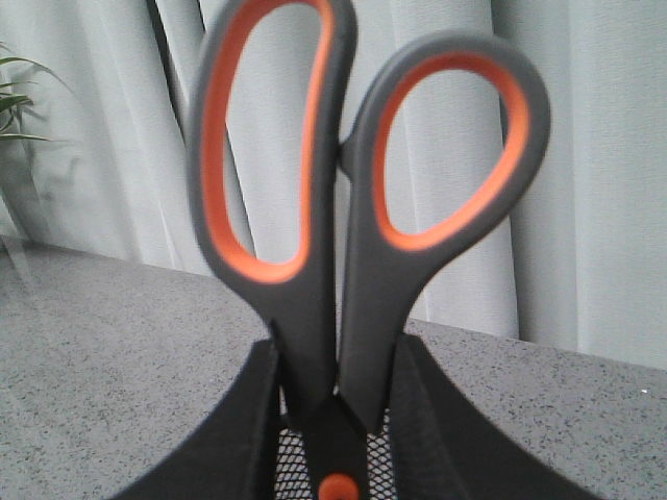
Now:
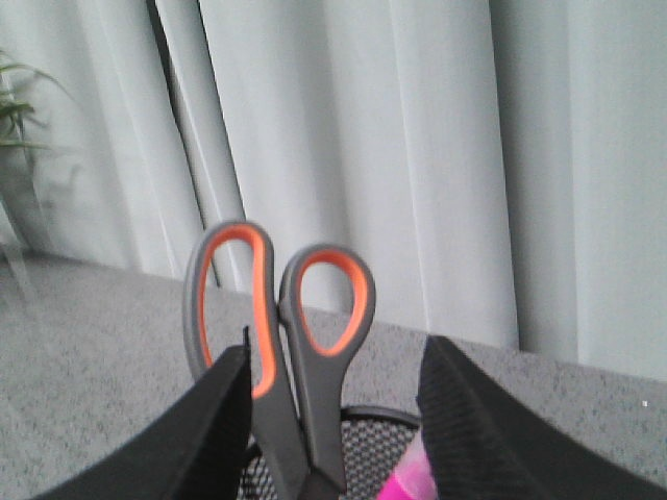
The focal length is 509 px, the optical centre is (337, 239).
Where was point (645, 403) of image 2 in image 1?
[645, 390]
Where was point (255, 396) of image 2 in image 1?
moved
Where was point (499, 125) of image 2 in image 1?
[500, 114]
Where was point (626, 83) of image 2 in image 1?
[627, 71]
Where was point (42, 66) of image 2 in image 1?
[41, 59]
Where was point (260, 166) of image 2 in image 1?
[260, 156]
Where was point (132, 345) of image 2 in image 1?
[133, 335]
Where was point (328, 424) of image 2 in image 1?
moved
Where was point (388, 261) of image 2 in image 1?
hidden
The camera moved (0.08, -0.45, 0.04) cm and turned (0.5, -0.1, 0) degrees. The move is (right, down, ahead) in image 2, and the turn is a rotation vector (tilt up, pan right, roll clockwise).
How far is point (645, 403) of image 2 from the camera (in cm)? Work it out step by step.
Same point in image 1: (645, 390)
Lens distortion: small
Corrected for the turn = (645, 390) rotated by (-0.5, 0.1, 0) degrees = (647, 395)
Disparity in y = 395 - 403 = -8 px, too small to triangulate
Depth by eye ≈ 31.4 cm
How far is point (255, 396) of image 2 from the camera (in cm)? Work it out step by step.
Same point in image 1: it moved, so can't triangulate
Depth by eye ≈ 18.7 cm
